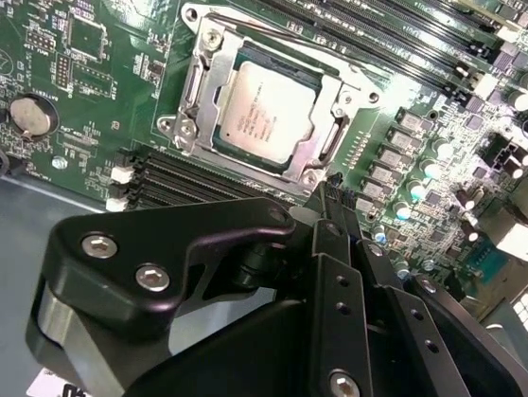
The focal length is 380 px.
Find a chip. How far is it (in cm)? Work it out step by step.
Pixel: (261, 123)
Opposite edges: (230, 100), (310, 130)
Apparent span = √((310 − 230)² + (130 − 100)²) = 85 px
Real span ≈ 4.2 cm
Distance = focal length × real span / apparent span = 380 × 4.2 / 85 = 18.8 cm
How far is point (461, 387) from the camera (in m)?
0.077
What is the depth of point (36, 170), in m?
0.216
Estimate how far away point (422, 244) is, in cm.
23.3
